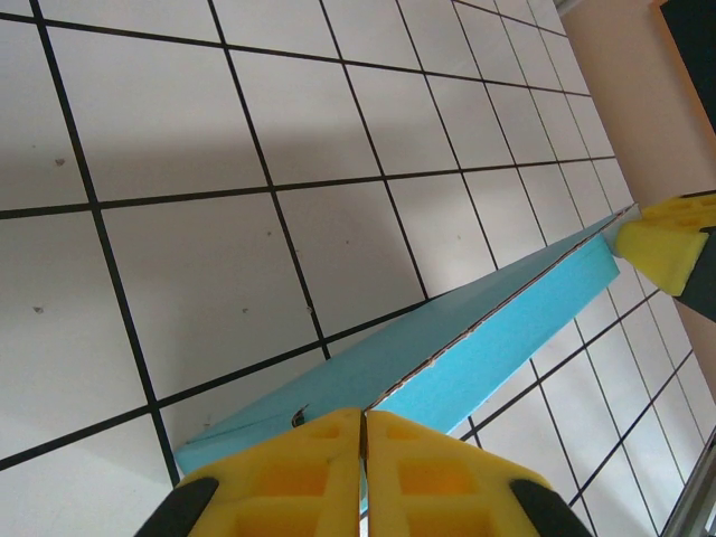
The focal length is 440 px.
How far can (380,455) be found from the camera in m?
0.071

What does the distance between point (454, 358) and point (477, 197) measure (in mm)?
307

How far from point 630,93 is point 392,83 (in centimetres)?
48.7

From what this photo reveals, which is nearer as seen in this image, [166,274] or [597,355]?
[166,274]

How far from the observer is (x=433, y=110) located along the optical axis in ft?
1.328

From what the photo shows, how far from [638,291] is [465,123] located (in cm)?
34.1

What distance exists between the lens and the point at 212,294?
9.27 inches

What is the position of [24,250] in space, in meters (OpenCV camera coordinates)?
(-0.145, -0.009, 0.191)

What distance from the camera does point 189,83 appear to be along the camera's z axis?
262 millimetres

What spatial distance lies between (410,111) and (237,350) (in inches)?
10.16

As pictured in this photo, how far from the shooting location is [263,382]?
23.9 cm

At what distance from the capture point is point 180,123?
0.827 feet

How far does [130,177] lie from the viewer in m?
0.227

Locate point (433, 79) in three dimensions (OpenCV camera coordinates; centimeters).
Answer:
(7.4, -18.2, 41.9)

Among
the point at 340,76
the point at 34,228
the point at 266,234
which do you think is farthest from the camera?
the point at 340,76

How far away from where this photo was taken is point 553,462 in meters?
0.369

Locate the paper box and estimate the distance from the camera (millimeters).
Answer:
[492, 324], 145 millimeters

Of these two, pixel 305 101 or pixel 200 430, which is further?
pixel 305 101
